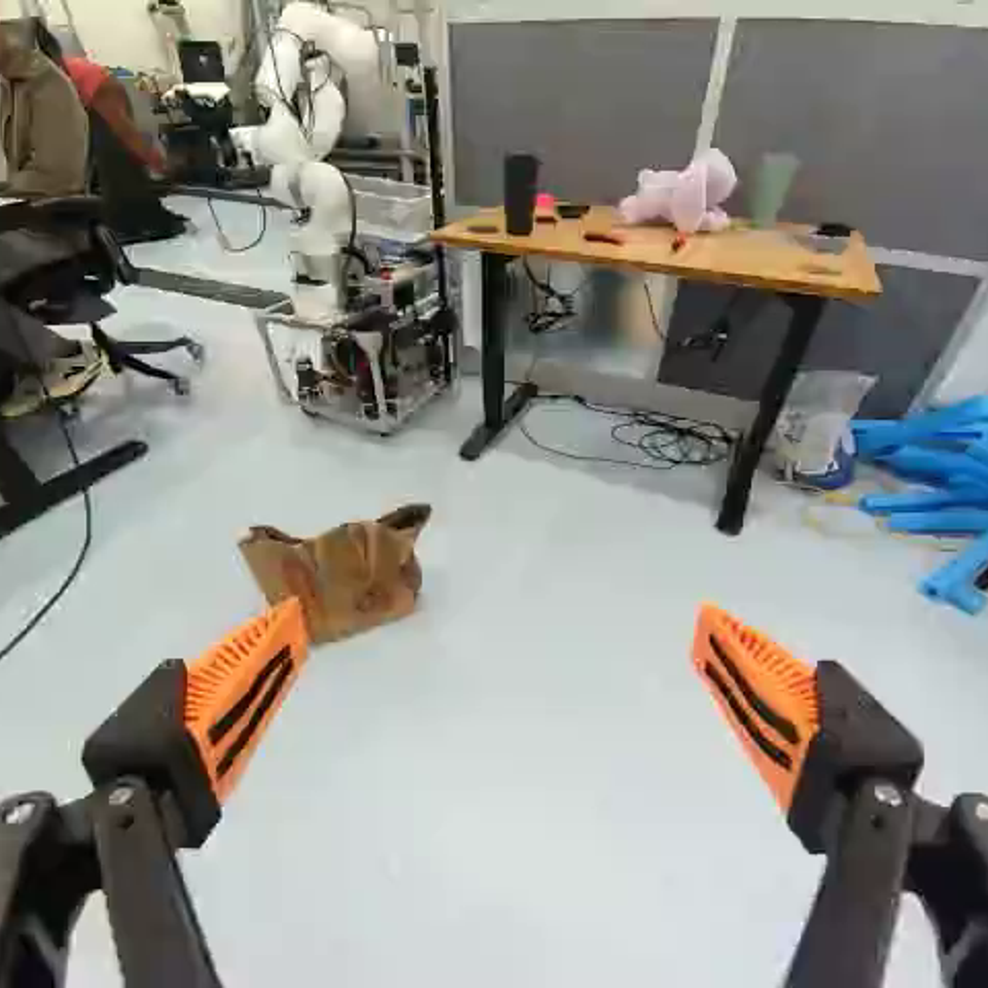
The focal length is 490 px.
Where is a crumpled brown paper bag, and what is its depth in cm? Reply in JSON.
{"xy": [348, 573], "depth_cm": 109.0}
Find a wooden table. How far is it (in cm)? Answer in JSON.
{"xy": [717, 252], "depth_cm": 122.9}
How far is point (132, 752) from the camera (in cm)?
11.0
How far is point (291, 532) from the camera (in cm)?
144.3
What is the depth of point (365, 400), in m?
1.746
